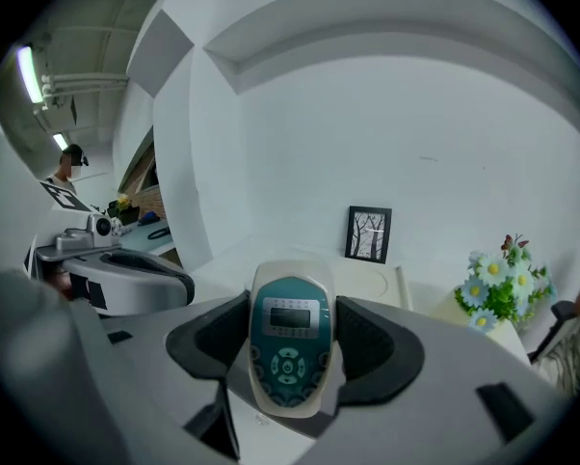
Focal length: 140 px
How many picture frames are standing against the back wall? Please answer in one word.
One
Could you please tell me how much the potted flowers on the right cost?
Sorry, I can't tell the price of the flowers from this photo.
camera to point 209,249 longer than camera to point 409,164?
yes
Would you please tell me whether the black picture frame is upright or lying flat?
It is upright.
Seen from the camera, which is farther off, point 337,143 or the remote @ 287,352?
point 337,143
